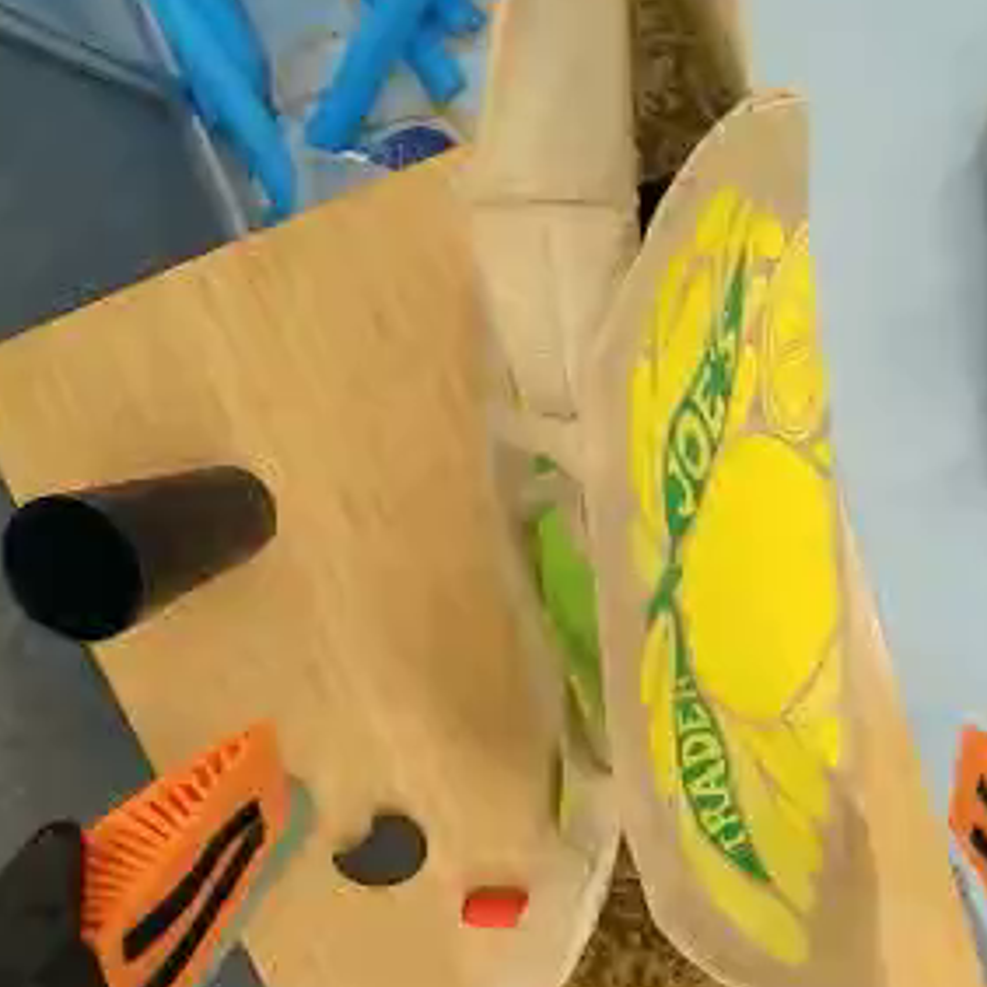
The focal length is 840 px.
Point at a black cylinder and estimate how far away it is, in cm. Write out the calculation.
Position in the image: (99, 561)
Opposite edges: (9, 578), (271, 534)
Span in pixels = sqrt((271 - 9)^2 + (578 - 534)^2) = 266 px
Actual span: about 16.4 cm
Distance from the camera = focal length * actual span / span in pixels = 840 * 16.4 / 266 = 51.8 cm
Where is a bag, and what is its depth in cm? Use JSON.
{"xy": [743, 852], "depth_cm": 40.6}
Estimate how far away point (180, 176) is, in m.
1.096
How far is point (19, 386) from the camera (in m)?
0.631
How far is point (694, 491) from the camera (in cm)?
41.5
